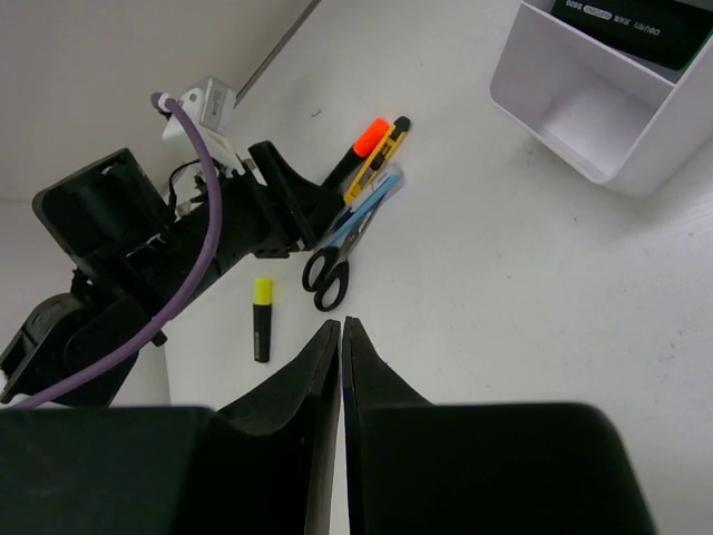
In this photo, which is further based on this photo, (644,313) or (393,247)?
(393,247)

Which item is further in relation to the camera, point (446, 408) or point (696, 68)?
point (696, 68)

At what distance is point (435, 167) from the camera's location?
37.3 centimetres

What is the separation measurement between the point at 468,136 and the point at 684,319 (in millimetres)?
195

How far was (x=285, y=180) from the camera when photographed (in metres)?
0.368

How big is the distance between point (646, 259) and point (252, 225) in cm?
28.0

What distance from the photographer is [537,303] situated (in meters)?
0.307

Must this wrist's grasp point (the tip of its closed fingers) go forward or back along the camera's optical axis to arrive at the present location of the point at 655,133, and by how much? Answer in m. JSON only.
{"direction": "forward", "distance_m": 0.048}

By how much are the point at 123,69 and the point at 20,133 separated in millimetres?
196

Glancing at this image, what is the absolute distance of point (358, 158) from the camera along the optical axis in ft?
1.400

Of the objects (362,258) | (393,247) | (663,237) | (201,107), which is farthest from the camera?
(362,258)

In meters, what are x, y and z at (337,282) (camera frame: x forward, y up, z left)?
(0.459, -0.012, 0.022)

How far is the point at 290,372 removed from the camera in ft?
0.316

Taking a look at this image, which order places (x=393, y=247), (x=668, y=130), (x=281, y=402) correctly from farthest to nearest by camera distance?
(x=393, y=247) → (x=668, y=130) → (x=281, y=402)

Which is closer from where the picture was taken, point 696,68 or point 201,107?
point 696,68

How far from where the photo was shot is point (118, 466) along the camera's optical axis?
0.031m

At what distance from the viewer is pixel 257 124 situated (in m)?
0.583

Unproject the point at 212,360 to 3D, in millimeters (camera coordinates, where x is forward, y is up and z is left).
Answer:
(660, -135, 220)

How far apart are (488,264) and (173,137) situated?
259mm

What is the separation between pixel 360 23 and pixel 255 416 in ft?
1.517

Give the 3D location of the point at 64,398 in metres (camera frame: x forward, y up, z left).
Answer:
(0.263, -0.077, 0.178)

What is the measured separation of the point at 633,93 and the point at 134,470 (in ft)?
0.955

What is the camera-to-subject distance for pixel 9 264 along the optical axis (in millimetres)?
734

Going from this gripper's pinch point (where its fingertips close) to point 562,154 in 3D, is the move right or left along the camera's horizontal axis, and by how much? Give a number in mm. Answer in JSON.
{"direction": "right", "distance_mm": 114}

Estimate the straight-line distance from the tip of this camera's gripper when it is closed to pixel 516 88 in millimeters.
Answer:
205

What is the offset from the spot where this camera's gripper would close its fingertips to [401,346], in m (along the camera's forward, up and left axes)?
(0.246, -0.048, -0.044)

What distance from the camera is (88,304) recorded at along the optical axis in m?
0.282
